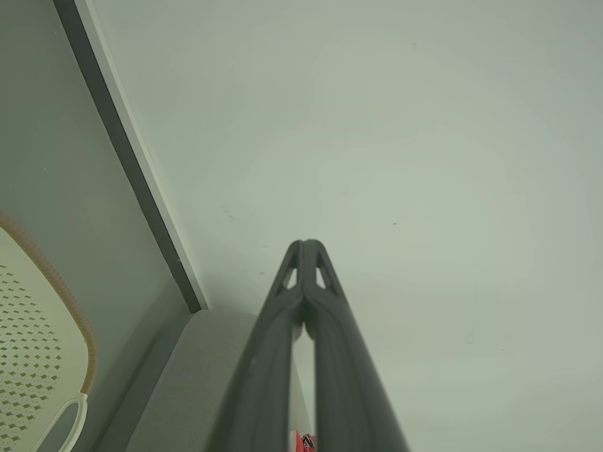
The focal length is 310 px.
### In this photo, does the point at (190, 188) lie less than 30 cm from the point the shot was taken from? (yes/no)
No.

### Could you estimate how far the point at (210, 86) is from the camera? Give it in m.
0.549 m.

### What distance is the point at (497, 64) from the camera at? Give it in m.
0.461 m.

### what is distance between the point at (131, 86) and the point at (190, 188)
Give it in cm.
21.4 cm.

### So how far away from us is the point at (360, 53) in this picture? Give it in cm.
50.3 cm.

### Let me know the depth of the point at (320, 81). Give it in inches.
21.0 in.

